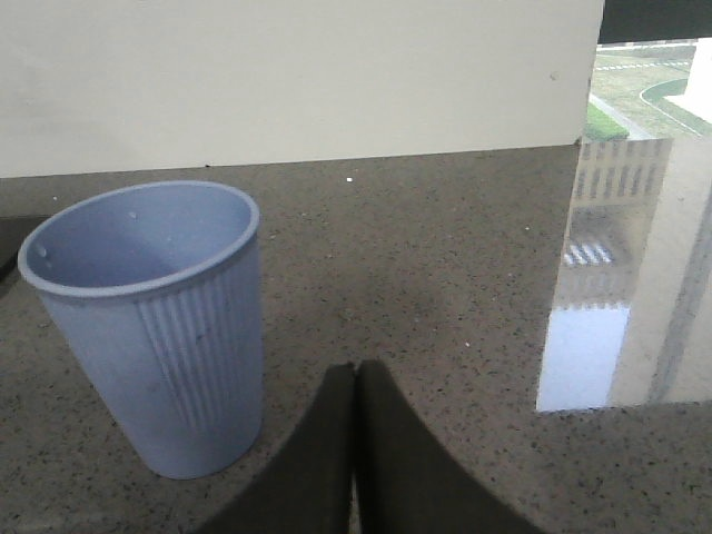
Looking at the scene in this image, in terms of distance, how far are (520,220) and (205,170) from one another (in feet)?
0.966

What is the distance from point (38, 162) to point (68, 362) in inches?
12.26

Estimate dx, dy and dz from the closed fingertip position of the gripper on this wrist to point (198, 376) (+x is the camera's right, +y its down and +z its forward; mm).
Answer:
(-59, 12, 79)

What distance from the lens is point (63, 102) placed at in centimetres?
49.9

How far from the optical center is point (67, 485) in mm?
233

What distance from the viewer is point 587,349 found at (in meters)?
0.288

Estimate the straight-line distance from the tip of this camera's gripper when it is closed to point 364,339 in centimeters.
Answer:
18.6

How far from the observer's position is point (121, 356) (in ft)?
0.597

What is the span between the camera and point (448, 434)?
0.807 ft

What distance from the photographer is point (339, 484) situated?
0.071 meters

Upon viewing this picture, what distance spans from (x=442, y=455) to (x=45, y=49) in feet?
1.738

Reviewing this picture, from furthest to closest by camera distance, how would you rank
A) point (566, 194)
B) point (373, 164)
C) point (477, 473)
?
point (373, 164) → point (566, 194) → point (477, 473)

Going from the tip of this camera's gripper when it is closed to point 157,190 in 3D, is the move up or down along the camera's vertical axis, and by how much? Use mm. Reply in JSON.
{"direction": "up", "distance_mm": 59}

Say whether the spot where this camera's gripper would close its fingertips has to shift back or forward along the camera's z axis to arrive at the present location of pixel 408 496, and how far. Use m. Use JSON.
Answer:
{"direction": "back", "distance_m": 0.050}

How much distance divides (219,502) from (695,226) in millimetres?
361

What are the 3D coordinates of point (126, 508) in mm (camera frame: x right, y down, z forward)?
(-95, 102, 222)

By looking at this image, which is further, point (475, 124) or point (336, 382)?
point (475, 124)

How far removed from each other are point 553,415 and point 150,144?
43.3 cm

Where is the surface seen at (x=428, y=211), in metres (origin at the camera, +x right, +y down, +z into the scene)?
(0.054, -0.034, 0.430)

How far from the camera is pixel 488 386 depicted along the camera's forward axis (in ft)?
0.883

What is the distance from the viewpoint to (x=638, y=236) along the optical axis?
1.256 ft

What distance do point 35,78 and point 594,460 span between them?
52.4 cm

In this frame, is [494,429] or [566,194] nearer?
[494,429]

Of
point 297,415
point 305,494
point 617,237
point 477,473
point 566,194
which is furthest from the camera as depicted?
point 566,194

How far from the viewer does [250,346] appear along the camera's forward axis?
0.706 feet

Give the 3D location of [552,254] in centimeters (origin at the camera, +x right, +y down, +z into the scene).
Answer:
(13.0, -0.1, 37.0)

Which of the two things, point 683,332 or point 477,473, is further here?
point 683,332
